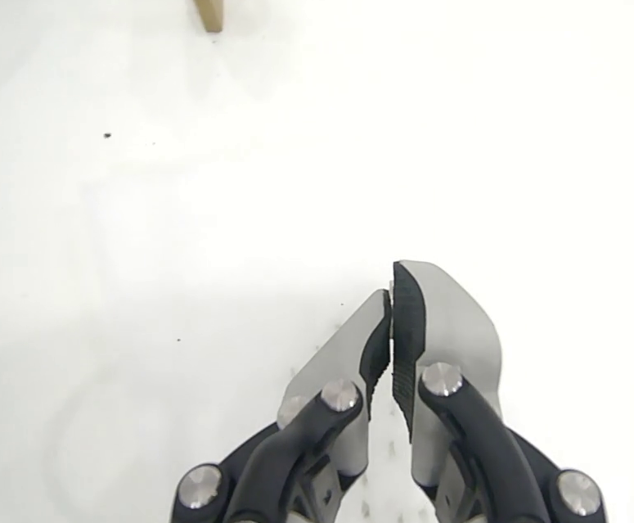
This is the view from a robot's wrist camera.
Is point (296, 411) nearer to the camera than point (137, 394), or the other way round?
Point (296, 411).
Estimate the camera's range to point (42, 494).
Around 6.3 inches.
What's the depth of point (490, 71) in this frame?
Around 7.1 inches.
Point (351, 448) further away than point (332, 58)? (Y/N)
N.
Find the distance between point (397, 177) and the camera.
Around 6.8 inches.
how far is point (332, 58) from point (351, 448) in real life
Around 6.6 inches.
